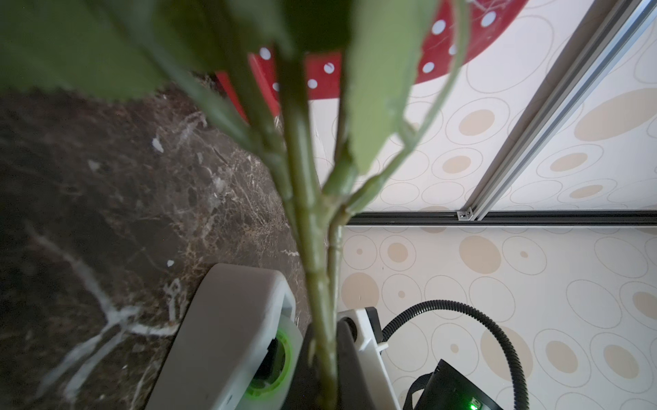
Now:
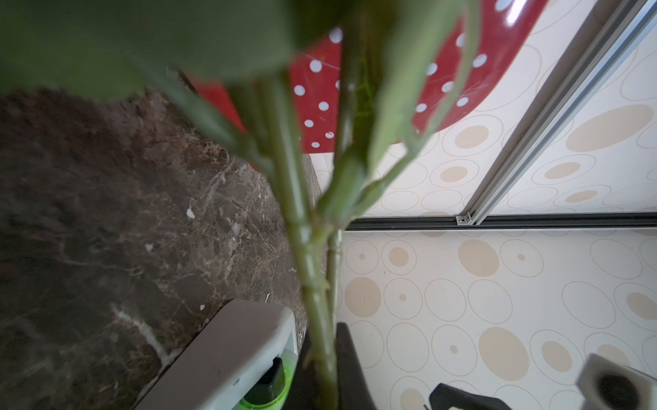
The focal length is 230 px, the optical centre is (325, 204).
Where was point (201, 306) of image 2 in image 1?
[169, 262]
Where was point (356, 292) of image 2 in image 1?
[353, 288]
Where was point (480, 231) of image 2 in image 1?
[481, 227]
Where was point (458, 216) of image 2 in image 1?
[459, 212]
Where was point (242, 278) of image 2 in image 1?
[225, 244]
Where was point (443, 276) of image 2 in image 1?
[443, 273]
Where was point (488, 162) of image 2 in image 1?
[492, 152]
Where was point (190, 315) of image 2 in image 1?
[152, 269]
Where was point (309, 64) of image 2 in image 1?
out of view
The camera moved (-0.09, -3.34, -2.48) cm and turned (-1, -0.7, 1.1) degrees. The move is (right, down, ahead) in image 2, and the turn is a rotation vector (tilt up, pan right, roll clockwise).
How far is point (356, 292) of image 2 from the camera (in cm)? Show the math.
Match in image 1: (353, 288)
Lens distortion: small
With the camera's turn undone = (353, 288) rotated by (1, 0.7, -1.1) degrees = (357, 283)
Disparity in y = 283 - 292 = -9 px, too small to triangulate
Depth by eye ≈ 67.6 cm
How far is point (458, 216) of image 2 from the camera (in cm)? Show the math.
Match in image 1: (459, 212)
Lens distortion: small
With the camera's turn undone = (459, 212) rotated by (1, 0.7, -1.1) degrees = (463, 205)
Disparity in y = 205 - 216 = -11 px
Pixels from centre = 205 - 204 = 1 px
Depth = (focal length × move down - pixels from centre × move ahead) / disparity = (230 × (-3.34) - 1 × (-2.48)) / (-11) = (-768.2 - (-2.48)) / (-11) = -765.72 / (-11) = 69.6 cm
